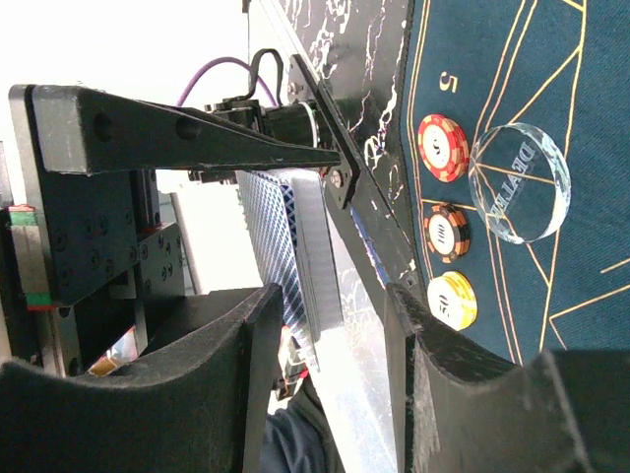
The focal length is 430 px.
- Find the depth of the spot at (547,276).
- 21.6 cm
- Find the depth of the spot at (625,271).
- 17.2 cm
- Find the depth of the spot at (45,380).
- 4.0 cm
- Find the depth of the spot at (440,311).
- 30.5 cm
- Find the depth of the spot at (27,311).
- 12.9 cm
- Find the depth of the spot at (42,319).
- 13.1 cm
